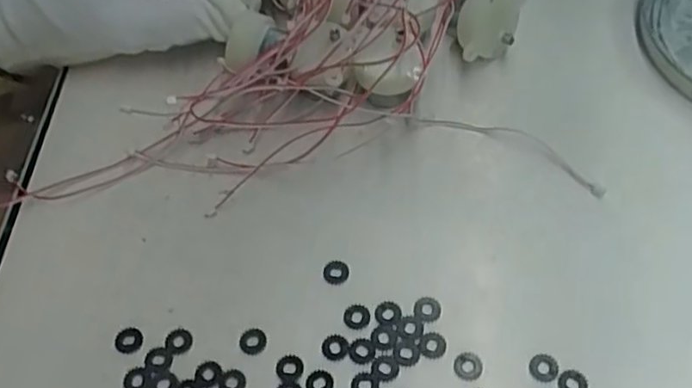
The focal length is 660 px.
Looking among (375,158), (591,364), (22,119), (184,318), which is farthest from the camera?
(22,119)

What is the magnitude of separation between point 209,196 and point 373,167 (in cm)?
7.5

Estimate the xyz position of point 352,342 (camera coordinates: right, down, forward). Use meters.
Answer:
(0.003, 0.059, 0.256)

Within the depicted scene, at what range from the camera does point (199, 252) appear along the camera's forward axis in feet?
0.93

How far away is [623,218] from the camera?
27.7cm

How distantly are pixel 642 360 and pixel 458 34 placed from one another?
0.555 feet

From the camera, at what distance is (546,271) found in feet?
0.88

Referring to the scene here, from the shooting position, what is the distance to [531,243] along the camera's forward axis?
0.27 metres

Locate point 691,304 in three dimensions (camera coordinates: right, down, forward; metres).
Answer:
(0.134, 0.043, 0.252)

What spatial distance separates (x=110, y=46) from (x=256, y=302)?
14.6 centimetres

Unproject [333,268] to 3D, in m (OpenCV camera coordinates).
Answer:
(-0.005, 0.031, 0.273)

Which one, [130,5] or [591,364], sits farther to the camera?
[130,5]

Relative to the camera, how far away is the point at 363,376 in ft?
0.82

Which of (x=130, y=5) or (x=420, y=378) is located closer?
(x=420, y=378)

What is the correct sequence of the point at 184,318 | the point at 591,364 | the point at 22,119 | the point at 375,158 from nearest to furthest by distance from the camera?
the point at 591,364 < the point at 184,318 < the point at 375,158 < the point at 22,119

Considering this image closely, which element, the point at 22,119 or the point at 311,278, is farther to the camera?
the point at 22,119

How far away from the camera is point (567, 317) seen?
256 mm

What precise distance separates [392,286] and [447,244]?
0.103 feet

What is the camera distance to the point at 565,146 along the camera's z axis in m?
0.29

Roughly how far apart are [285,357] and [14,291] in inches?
4.70

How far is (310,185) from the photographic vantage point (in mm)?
292

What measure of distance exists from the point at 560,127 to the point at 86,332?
224 mm

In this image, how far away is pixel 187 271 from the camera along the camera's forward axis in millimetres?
279
